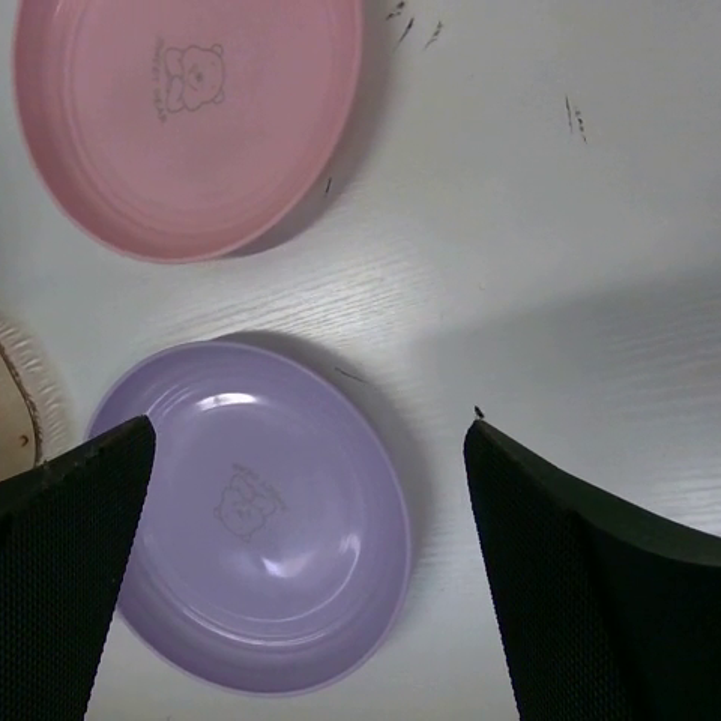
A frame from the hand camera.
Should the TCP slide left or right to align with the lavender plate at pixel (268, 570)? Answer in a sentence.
That's left.

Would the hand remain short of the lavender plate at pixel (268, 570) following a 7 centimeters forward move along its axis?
No

